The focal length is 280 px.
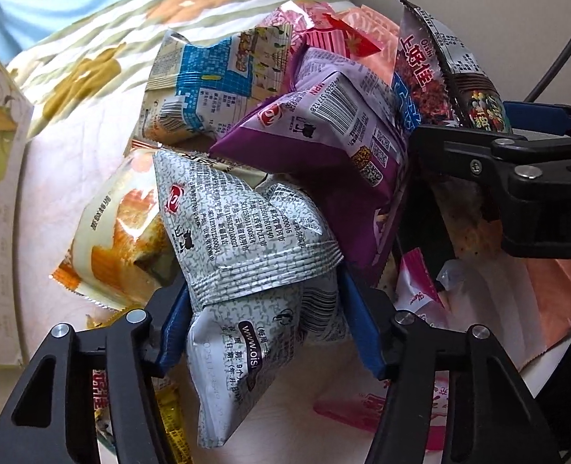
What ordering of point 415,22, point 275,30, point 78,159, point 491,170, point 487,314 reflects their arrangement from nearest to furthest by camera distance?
1. point 491,170
2. point 415,22
3. point 487,314
4. point 275,30
5. point 78,159

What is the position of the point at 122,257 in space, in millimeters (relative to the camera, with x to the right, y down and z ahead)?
(-70, 13, 104)

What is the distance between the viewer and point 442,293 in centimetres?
15.0

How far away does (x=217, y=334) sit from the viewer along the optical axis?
0.08 m

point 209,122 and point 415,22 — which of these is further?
point 209,122

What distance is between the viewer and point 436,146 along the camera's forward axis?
0.286 ft

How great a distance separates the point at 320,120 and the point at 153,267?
0.09 m

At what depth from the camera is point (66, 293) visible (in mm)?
146

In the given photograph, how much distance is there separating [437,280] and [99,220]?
0.19 metres

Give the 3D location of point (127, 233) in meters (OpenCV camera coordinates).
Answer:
(-0.069, 0.002, 0.107)

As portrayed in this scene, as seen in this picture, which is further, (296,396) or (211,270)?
(296,396)

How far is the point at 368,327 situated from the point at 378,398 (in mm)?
74

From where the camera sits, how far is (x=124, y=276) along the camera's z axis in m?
0.10

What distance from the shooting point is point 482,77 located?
0.09 metres

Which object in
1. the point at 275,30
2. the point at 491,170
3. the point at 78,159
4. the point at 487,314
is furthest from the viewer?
the point at 78,159

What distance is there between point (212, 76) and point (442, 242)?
18.0 centimetres

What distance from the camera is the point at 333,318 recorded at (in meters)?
0.10

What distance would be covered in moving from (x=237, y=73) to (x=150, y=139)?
7.3 centimetres

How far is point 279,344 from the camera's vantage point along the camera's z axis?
0.08m

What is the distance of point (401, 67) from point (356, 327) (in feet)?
0.41

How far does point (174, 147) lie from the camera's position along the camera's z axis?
0.521 feet

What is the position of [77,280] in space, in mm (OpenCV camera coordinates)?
(-111, 31, 116)

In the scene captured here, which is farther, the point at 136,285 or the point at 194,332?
the point at 136,285
